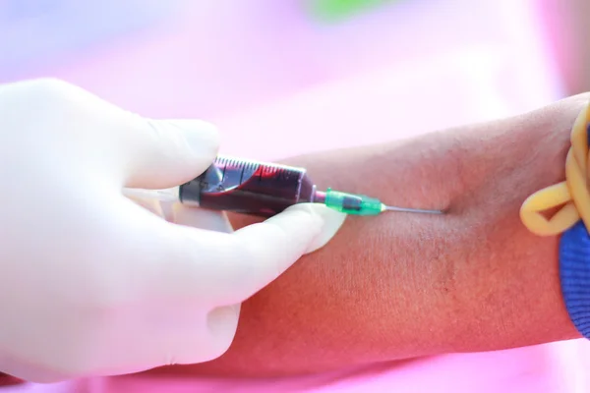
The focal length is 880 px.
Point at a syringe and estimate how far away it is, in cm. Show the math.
Location: (263, 192)
Edges: (127, 189), (440, 212)
Size in pixels = sqrt((440 - 127)^2 + (212 - 189)^2) = 314 px
True size: about 9.9 cm
Depth = focal length * true size / size in pixels = 880 * 9.9 / 314 = 27.7 cm
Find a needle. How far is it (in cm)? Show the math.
Location: (411, 210)
Edges: (383, 207), (442, 212)
Size in pixels = sqrt((442 - 383)^2 + (212 - 207)^2) = 59 px
True size: about 2.0 cm
Depth = focal length * true size / size in pixels = 880 * 2.0 / 59 = 29.8 cm
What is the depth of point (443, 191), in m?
0.298
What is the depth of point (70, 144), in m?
0.243
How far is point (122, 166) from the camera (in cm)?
25.3
